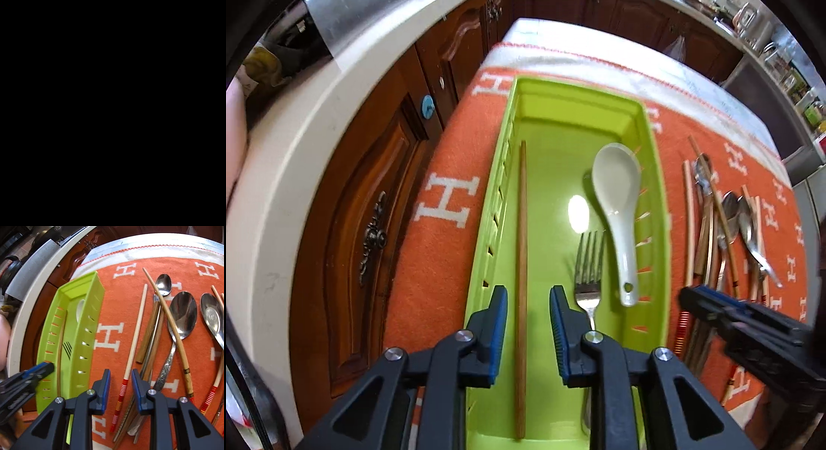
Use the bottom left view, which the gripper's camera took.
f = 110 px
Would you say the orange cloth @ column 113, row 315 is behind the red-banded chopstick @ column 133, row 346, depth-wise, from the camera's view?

Yes.

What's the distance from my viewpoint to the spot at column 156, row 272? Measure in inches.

6.1in.

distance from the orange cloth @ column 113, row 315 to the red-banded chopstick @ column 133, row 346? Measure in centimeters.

6.4cm.

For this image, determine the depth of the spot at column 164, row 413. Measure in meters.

0.048m.

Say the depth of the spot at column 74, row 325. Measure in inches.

8.1in.

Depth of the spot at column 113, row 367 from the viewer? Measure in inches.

5.7in.

